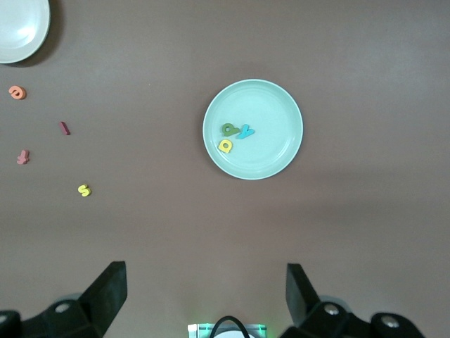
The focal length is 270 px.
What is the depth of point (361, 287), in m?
0.65
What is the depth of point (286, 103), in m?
0.54
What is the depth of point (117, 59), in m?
0.54
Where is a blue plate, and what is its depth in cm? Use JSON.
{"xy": [258, 103], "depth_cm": 54.8}
